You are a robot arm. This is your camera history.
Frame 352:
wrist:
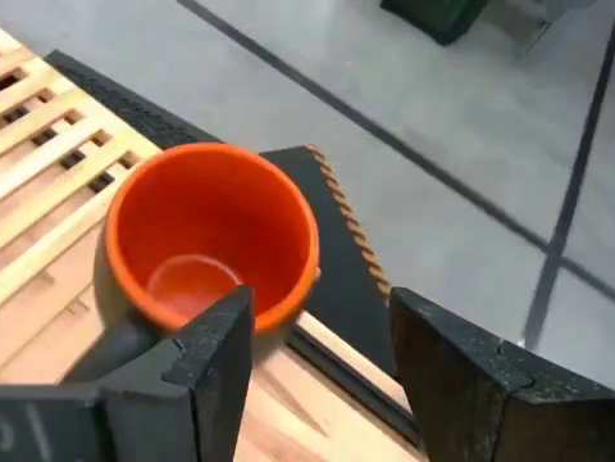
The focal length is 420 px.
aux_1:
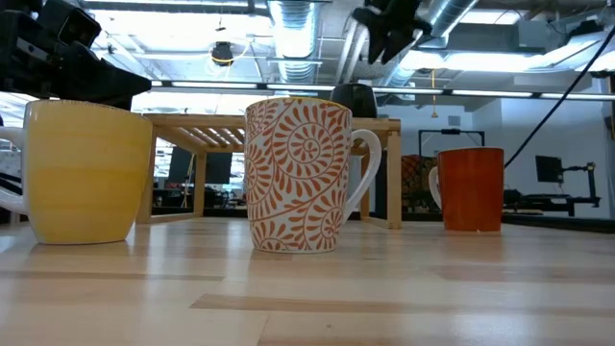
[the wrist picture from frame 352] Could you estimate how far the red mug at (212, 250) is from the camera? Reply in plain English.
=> The red mug at (212, 250) appears at a camera distance of 208 mm.
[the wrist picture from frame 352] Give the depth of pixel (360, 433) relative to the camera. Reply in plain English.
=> The estimated depth of pixel (360, 433) from the camera is 431 mm.
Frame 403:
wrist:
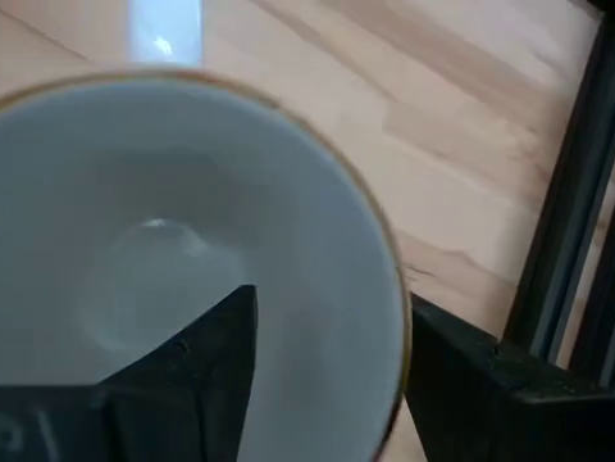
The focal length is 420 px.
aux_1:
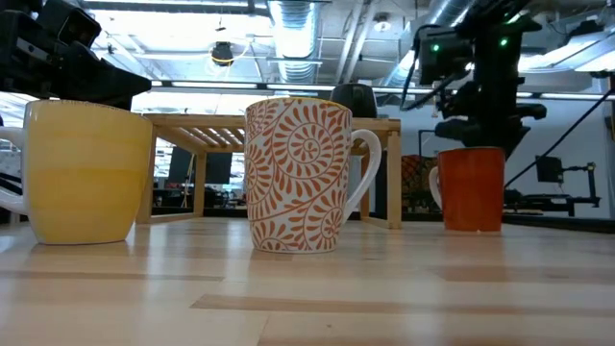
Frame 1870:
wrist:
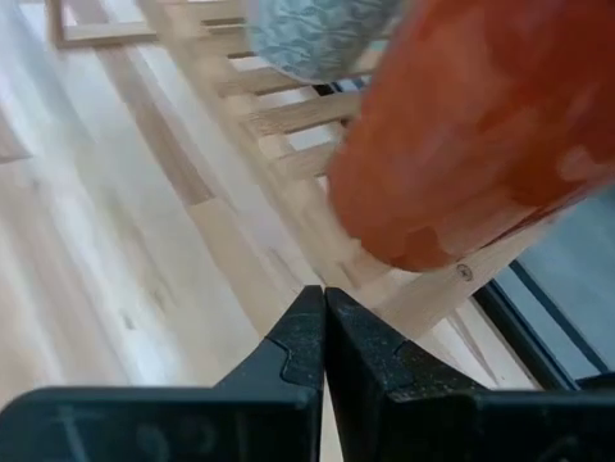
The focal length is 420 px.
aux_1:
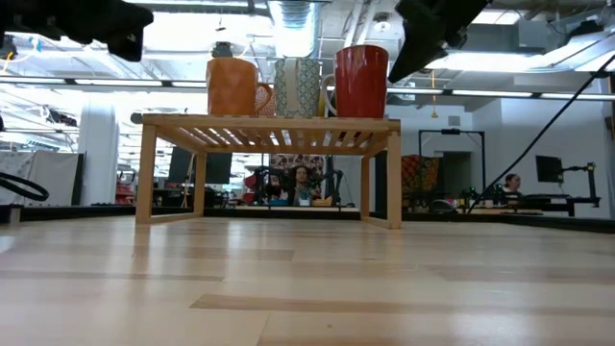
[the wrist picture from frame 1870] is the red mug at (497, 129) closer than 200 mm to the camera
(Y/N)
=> Y
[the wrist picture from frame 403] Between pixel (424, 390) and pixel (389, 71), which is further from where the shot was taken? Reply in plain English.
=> Of pixel (389, 71) and pixel (424, 390), the one with the larger depth is pixel (389, 71).
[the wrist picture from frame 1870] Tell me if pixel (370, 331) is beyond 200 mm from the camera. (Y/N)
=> N
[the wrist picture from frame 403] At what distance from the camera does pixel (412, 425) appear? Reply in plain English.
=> From the lens, pixel (412, 425) is about 220 mm away.
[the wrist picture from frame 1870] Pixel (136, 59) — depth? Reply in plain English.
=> The distance between the lens and pixel (136, 59) is 440 mm.
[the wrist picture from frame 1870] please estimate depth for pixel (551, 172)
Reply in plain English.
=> Pixel (551, 172) sits 119 mm from the camera.
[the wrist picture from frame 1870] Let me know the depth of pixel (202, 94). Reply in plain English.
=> The estimated depth of pixel (202, 94) from the camera is 210 mm.
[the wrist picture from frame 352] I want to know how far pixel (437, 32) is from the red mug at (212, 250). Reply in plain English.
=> Between pixel (437, 32) and the red mug at (212, 250), the distance is 2028 mm.
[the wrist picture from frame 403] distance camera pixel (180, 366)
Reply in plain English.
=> Measured from the camera, pixel (180, 366) is 64 mm away.
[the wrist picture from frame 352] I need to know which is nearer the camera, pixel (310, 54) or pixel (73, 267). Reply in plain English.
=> Between pixel (73, 267) and pixel (310, 54), the nearer to the camera turns out to be pixel (73, 267).
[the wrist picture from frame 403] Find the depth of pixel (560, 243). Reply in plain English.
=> Seen from the camera, pixel (560, 243) lies at a depth of 235 mm.
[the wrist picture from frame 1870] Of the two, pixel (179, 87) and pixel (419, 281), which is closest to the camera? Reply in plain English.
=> Between pixel (179, 87) and pixel (419, 281), the one that comes first in depth is pixel (419, 281).
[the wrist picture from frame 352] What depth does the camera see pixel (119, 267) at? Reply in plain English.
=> From where the picture was taken, pixel (119, 267) is about 140 mm away.
